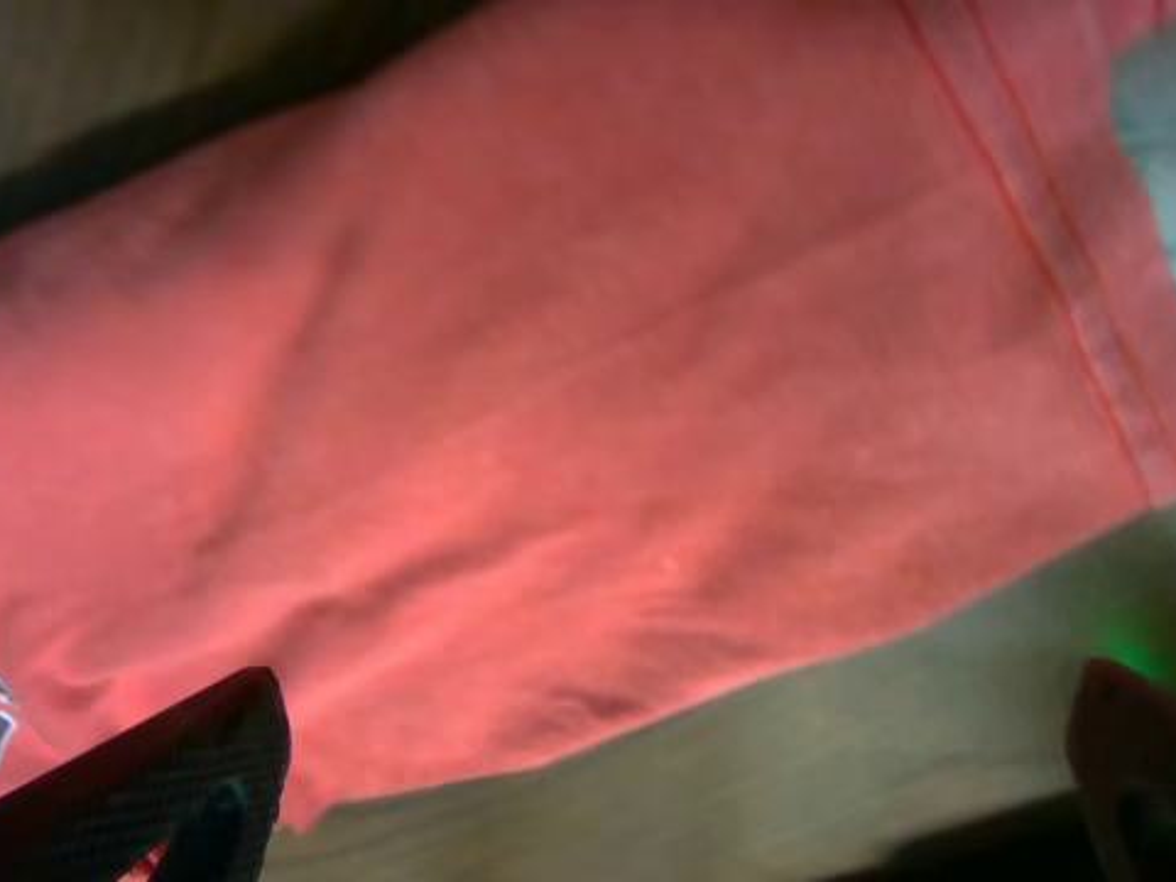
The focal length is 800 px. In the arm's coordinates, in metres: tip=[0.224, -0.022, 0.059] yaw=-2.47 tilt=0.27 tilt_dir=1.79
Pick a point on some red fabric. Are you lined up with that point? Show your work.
Red fabric: at (572, 380)
Going straight down, the gripper lands at: (714, 421)
Error right in the picture: about -0.026 m
Error up in the picture: about 0.006 m
Picture right, in the arm's axes = (cos(yaw), sin(yaw)) = (cos(-2.47), sin(-2.47)) = (-0.783, -0.622)
Picture up, in the arm's axes = (-sin(yaw), cos(yaw)) = (0.622, -0.783)
Move = error right * picture right + error up * picture up = -0.026 * (-0.783, -0.622) + 0.006 * (0.622, -0.783) = (0.024, 0.011) m
New position = tip + move = (0.224, -0.022) + (0.024, 0.011) = (0.248, -0.011) m
Length of the move = sqrt(0.024^2 + 0.011^2) = 0.026 m
Lined up (within 0.02 m)? 0.026 >= 0.02, so no
